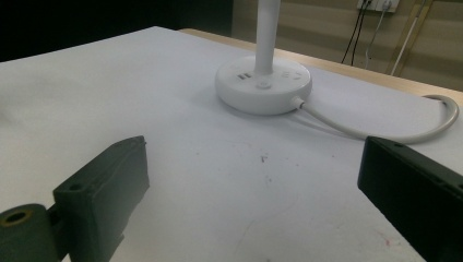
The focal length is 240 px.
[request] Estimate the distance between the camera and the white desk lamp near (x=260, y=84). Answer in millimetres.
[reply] 255
